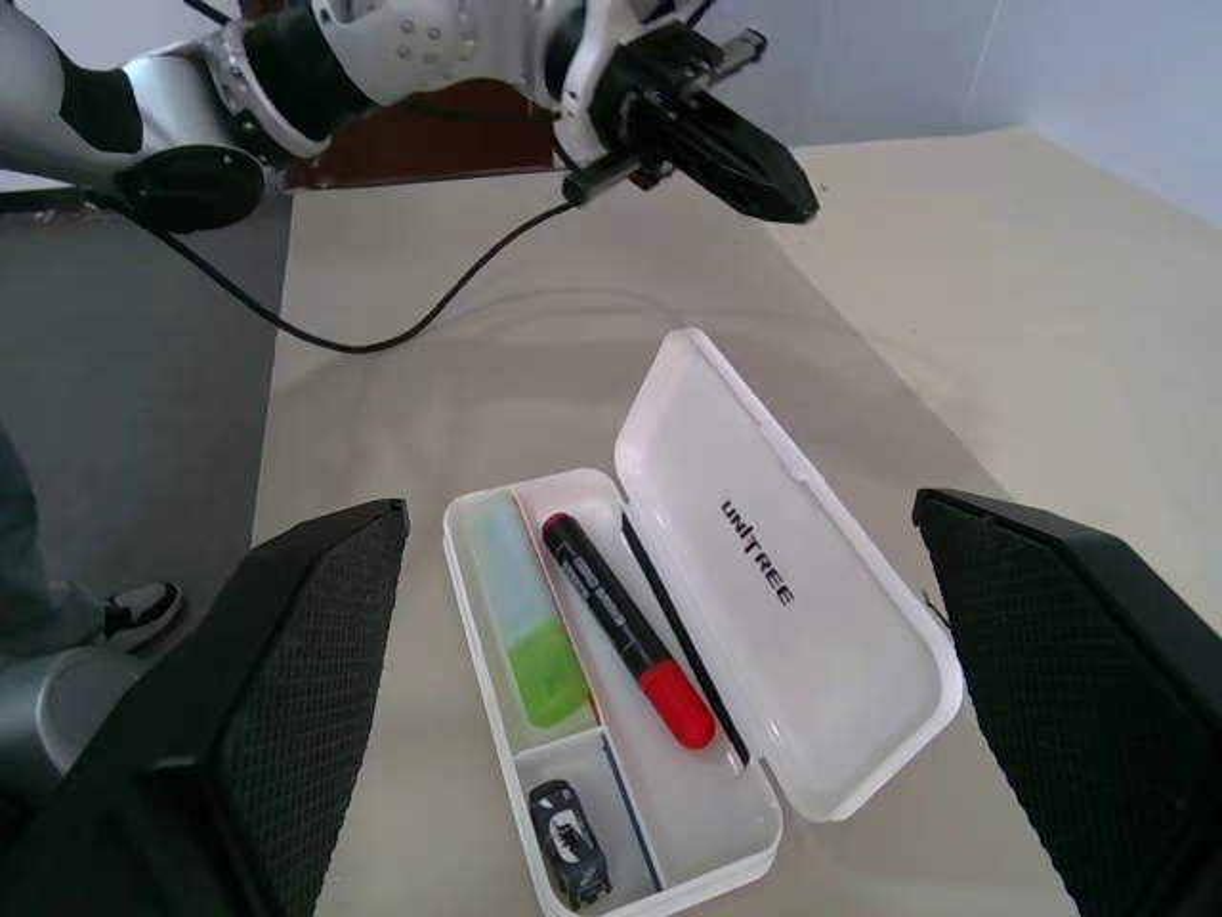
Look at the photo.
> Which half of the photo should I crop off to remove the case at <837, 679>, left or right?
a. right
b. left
a
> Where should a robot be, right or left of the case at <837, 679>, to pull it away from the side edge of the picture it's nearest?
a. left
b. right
a
